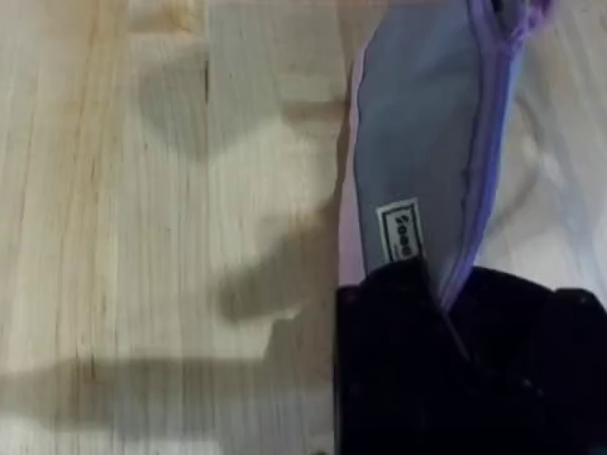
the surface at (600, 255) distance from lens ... 29.6cm
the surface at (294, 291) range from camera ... 25.1cm
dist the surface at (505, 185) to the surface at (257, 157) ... 16.5cm
